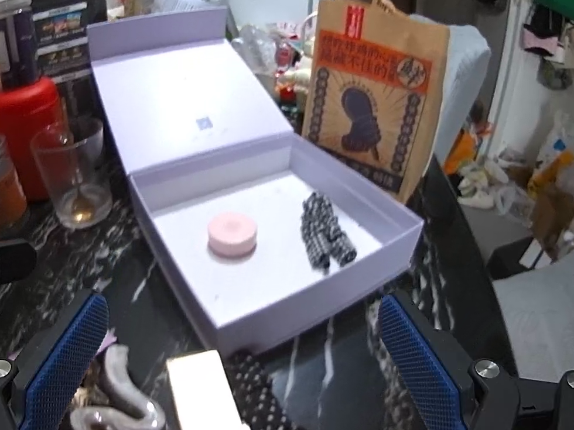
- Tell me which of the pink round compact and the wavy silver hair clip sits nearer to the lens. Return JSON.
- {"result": "wavy silver hair clip"}
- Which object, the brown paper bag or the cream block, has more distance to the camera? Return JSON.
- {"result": "brown paper bag"}
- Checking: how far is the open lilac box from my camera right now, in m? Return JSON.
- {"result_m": 0.282}
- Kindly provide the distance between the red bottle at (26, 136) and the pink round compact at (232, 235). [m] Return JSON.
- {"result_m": 0.282}
